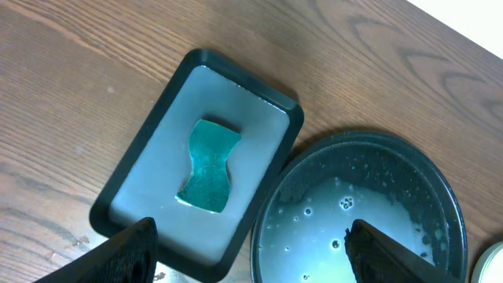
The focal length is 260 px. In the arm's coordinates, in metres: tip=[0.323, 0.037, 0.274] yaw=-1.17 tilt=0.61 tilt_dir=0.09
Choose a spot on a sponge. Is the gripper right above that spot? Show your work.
Sponge: pixel (205, 192)
Going straight down, the gripper lands at: (212, 188)
Error right in the image ≈ -0.009 m
Error up in the image ≈ -0.005 m
Image right, in the arm's axes = (cos(yaw), sin(yaw)) = (cos(-1.17), sin(-1.17)) = (0.390, -0.921)
Image up, in the arm's axes = (-sin(yaw), cos(yaw)) = (0.921, 0.390)
Move = error right * image right + error up * image up = -0.009 * (0.390, -0.921) + (-0.005) * (0.921, 0.390) = (-0.008, 0.006) m
Goal = tip + move = (0.323, 0.037) + (-0.008, 0.006) = (0.315, 0.043) m
Distance to move = sqrt((-0.008)^2 + 0.006^2) = 0.010 m
Lined up (within 0.02 m)? 0.010 < 0.02, so yes
